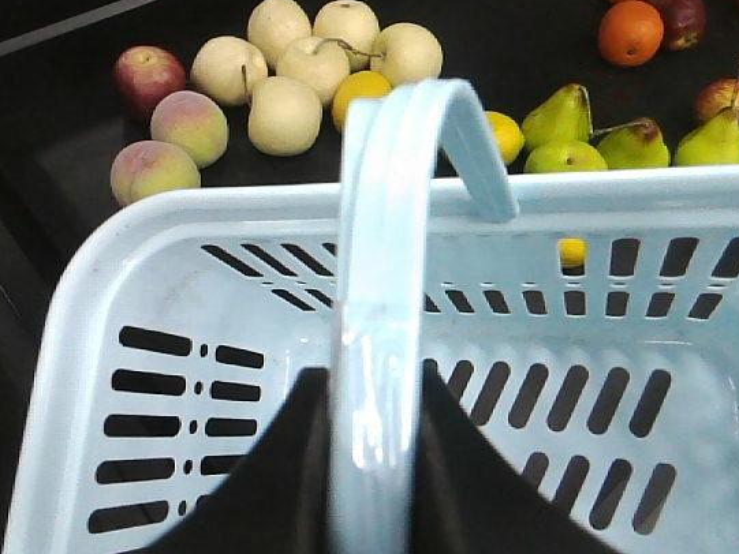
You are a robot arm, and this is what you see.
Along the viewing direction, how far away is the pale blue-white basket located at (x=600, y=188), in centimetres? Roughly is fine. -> 20 centimeters
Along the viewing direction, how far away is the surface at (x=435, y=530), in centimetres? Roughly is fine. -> 8 centimeters
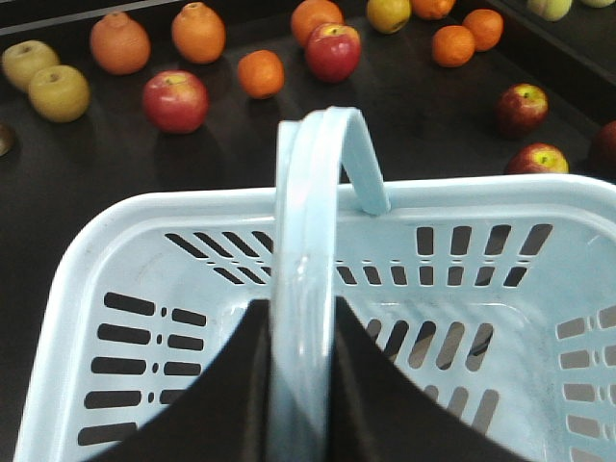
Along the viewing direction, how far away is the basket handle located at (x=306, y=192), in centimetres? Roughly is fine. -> 11 centimeters
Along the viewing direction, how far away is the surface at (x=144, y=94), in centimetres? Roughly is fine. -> 68 centimeters
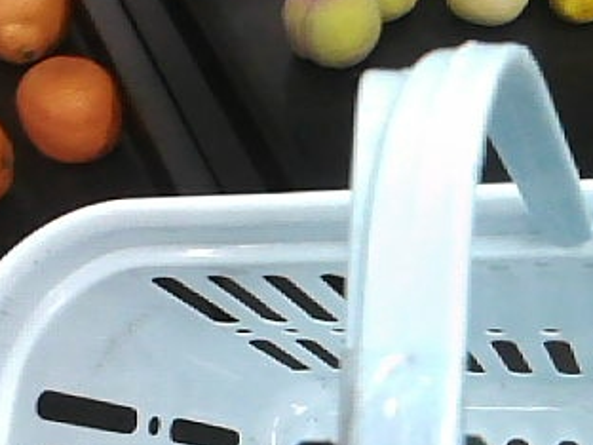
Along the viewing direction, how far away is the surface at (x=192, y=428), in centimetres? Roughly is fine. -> 33 centimeters
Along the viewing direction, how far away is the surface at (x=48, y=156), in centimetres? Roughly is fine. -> 73 centimeters
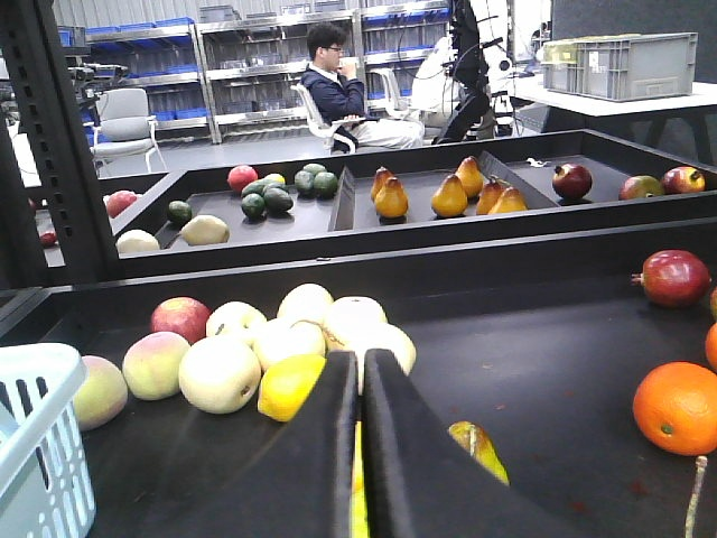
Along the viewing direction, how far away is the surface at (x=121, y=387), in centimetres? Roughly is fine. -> 62 centimeters
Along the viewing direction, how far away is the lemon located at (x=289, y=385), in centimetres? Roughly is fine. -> 56 centimeters
